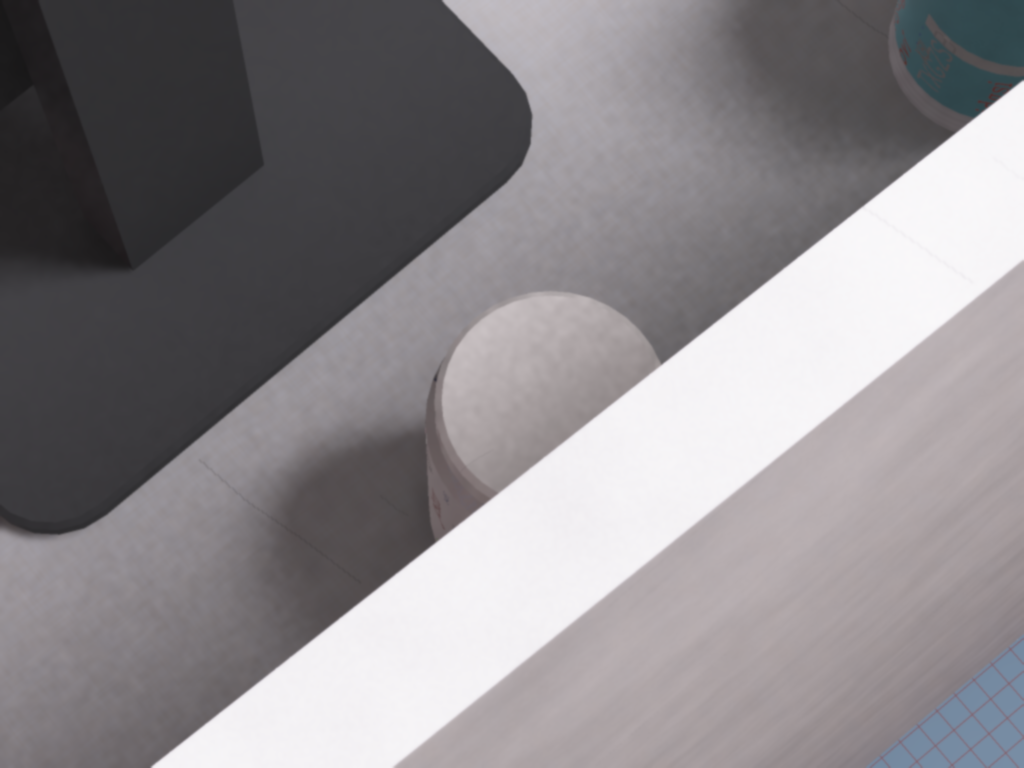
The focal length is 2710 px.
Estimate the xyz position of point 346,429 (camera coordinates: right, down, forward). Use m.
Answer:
(-0.053, 0.015, 0.866)

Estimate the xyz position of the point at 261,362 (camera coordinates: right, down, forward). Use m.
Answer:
(-0.079, -0.007, 0.862)

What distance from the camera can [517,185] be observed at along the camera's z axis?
0.891 meters

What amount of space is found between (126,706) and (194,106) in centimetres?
18.7

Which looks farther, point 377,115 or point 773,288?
point 377,115

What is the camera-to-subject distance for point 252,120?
0.843 meters

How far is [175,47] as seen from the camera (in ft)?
2.487

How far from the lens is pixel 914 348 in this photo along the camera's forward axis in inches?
14.89

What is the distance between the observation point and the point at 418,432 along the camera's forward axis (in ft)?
2.842

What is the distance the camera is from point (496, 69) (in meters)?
0.892

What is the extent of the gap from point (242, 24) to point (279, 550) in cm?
17.7

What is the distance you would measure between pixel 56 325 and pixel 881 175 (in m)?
0.273

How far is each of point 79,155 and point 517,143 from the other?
0.157 metres

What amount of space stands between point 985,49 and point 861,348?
0.481 meters

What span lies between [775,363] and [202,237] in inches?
20.39

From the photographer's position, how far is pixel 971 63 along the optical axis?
850 mm

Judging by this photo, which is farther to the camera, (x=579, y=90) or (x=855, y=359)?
(x=579, y=90)

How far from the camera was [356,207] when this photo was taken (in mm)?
877

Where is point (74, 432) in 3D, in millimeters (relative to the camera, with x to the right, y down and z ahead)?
(-138, 15, 854)

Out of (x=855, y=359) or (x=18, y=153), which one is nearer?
(x=855, y=359)

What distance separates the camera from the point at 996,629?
1.410 metres
